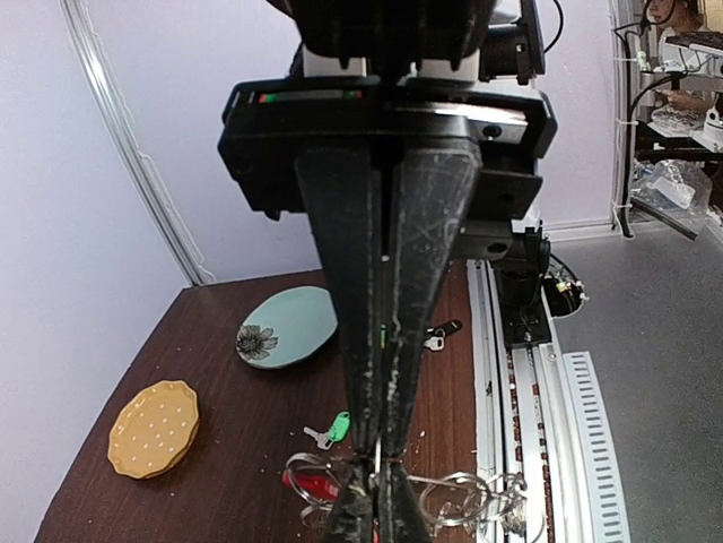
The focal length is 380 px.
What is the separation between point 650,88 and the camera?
471 mm

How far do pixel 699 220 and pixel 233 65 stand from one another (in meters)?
0.985

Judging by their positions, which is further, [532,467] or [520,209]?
[532,467]

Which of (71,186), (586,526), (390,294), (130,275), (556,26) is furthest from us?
(130,275)

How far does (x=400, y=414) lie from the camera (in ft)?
0.278

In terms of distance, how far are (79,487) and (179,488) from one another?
0.785 ft

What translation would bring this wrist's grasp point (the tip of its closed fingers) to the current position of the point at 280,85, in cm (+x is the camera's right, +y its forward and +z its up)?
(-2.7, 0.4, 10.9)

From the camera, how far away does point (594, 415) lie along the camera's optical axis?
387 millimetres

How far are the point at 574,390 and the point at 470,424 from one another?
142mm

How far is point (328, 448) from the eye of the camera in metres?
0.454

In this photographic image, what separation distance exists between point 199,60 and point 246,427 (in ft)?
2.184

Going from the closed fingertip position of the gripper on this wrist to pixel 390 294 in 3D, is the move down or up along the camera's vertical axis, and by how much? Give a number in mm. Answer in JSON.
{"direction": "up", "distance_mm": 50}

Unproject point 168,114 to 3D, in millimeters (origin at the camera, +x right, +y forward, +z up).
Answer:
(-435, 679, 358)

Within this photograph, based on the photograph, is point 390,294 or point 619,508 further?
point 619,508

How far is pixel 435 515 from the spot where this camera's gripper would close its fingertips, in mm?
334

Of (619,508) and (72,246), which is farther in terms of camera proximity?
(72,246)

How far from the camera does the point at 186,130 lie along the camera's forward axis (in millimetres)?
698

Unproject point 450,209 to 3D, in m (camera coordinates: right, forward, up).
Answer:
(0.018, 0.085, 0.017)

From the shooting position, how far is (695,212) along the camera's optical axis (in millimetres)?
597

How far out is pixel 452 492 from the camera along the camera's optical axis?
0.370 meters

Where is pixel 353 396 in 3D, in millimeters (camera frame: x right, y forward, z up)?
(-5, 86, -26)

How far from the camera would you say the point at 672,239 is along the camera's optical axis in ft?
1.899

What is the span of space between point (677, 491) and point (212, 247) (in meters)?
1.001

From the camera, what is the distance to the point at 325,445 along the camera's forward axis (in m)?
0.459

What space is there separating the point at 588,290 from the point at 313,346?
1.494 ft

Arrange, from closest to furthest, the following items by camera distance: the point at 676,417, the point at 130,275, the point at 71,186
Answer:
the point at 676,417
the point at 71,186
the point at 130,275

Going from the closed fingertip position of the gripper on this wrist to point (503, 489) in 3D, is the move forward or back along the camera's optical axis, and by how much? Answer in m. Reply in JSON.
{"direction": "forward", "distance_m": 0.264}
